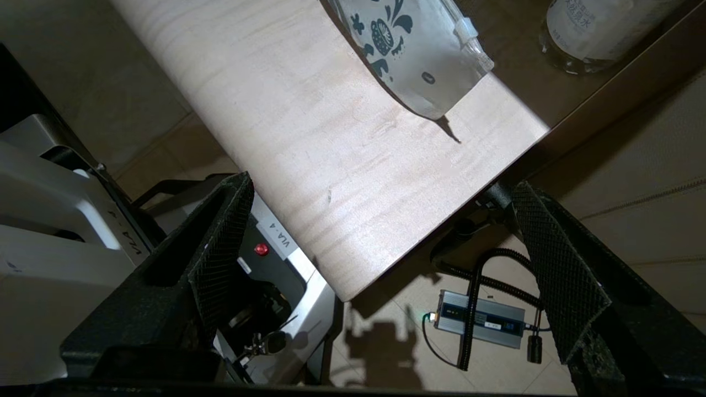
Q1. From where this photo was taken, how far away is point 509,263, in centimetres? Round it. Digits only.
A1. 101

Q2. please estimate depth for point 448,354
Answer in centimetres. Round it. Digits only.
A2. 95

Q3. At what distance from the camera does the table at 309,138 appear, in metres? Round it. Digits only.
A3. 0.28

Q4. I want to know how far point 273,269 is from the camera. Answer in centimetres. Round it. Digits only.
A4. 79

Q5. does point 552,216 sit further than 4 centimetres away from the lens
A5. yes

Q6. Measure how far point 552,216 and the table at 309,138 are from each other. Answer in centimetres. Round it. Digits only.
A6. 21

